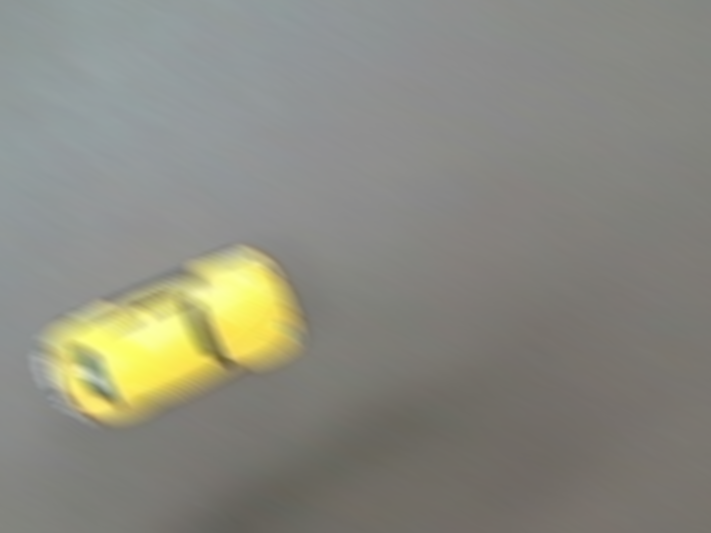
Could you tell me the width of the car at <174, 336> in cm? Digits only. 4.4
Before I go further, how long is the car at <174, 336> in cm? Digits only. 11.3
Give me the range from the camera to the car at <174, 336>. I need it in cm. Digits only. 39.1
